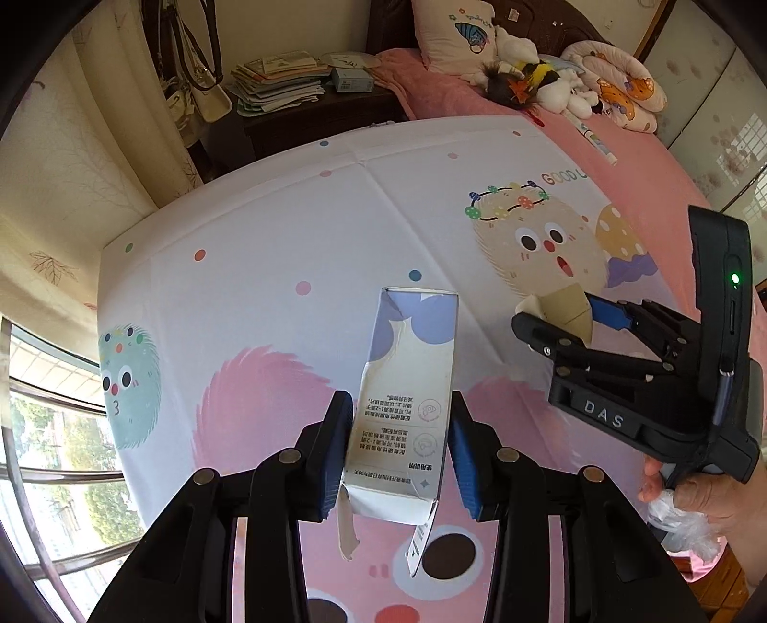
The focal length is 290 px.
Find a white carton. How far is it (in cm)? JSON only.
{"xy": [395, 455], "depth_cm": 9.5}
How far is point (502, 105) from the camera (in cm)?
60.5
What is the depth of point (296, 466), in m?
0.07
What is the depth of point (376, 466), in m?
0.09
